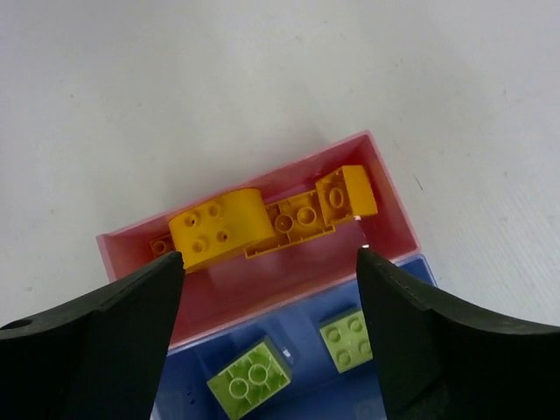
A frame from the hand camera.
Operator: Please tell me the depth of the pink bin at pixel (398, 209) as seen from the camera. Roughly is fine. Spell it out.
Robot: One hundred ninety millimetres.
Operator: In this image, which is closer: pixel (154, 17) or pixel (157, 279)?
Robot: Pixel (157, 279).
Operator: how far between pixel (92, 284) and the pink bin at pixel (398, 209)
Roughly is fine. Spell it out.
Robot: Two hundred thirty-three millimetres.
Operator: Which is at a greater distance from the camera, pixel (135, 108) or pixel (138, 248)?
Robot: Pixel (135, 108).
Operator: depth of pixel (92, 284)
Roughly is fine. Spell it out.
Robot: Two hundred sixty-eight millimetres.
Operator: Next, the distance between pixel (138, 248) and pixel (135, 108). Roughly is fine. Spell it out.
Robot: One hundred twenty-seven millimetres.
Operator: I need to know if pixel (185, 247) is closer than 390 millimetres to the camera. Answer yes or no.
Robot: Yes.
